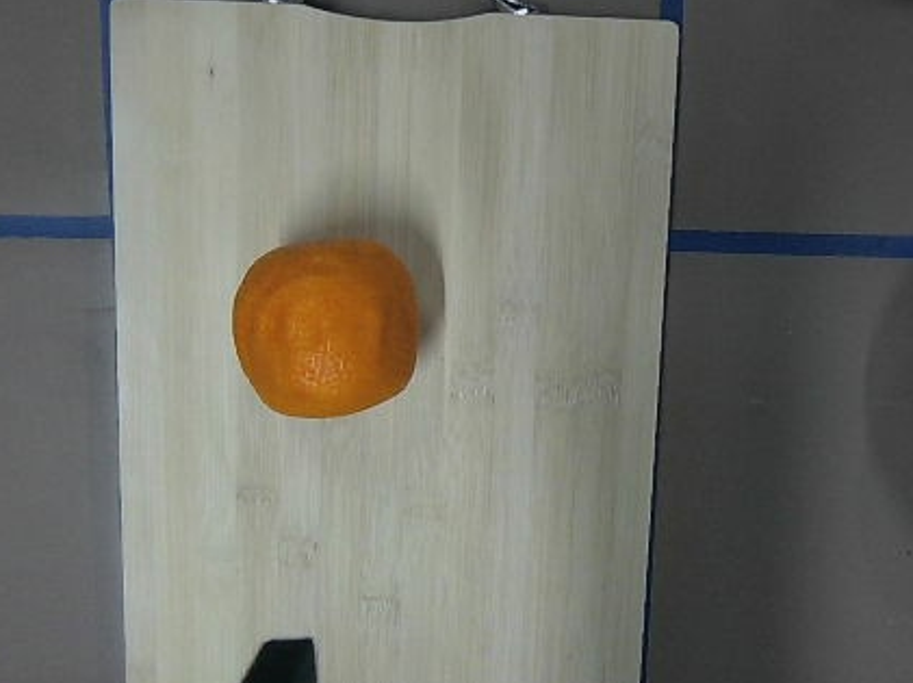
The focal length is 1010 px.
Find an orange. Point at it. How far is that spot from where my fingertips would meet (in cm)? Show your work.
Where the fingertips would meet: at (615, 664), depth ~ 16.0 cm
Orange: at (326, 326), depth ~ 38.0 cm
Ahead = object depth - fingertip depth = 38.0 - 16.0 = 22.0 cm
Right of the fingertips ~ -9.2 cm
Down from the fingertips ~ -4.9 cm
Total distance = sqrt(ahead**2 + right**2 + down**2) = sqrt(22.0**2 + (-9.2)**2 + (-4.9)**2) = 24.3 cm
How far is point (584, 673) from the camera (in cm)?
47.8
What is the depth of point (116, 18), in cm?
43.2
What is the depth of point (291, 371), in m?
0.384
